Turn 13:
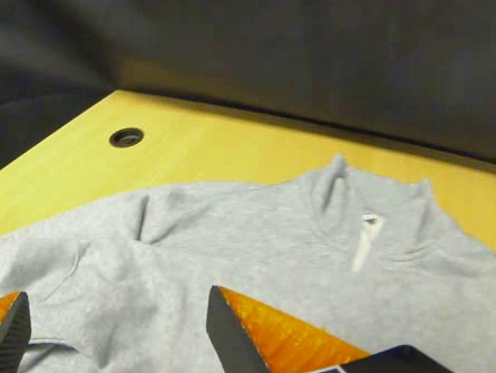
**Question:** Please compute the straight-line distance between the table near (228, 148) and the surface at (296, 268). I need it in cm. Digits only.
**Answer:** 22.5

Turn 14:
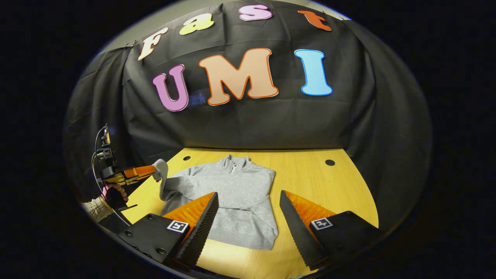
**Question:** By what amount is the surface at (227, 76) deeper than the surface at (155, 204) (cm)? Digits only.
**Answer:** 17.4

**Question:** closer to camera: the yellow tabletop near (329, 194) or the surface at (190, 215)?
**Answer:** surface at (190, 215)

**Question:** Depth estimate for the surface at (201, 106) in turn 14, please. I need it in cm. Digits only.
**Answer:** 64.4

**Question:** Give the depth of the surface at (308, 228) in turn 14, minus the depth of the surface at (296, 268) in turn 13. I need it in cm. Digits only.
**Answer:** -23.7

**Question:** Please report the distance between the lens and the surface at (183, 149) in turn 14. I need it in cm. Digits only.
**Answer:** 84.4

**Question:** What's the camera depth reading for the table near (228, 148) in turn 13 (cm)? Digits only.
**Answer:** 46.9

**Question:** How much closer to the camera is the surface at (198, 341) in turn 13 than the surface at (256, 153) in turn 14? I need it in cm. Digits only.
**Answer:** 43.9

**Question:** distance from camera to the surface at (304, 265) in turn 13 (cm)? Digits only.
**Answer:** 30.6

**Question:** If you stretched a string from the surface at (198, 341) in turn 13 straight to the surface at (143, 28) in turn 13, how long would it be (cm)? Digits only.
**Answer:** 44.6

